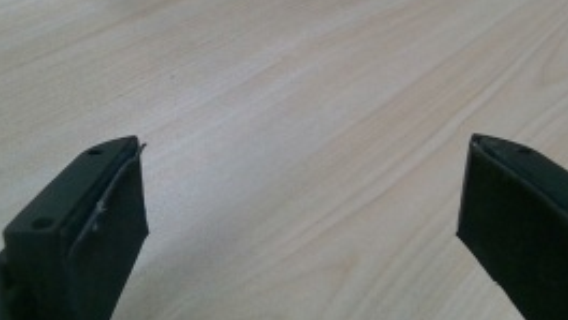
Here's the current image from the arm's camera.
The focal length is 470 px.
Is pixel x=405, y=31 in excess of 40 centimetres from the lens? nope
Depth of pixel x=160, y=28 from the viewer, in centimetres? Depth: 17.7 centimetres.
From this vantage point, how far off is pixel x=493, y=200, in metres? Pixel x=493, y=200 sits about 0.091 metres away.
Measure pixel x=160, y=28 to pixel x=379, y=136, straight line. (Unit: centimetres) The distance is about 9.6 centimetres.
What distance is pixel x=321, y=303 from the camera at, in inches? Pixel x=321, y=303 sits about 6.1 inches away.
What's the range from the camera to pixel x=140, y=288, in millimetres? Roughly 139 millimetres.
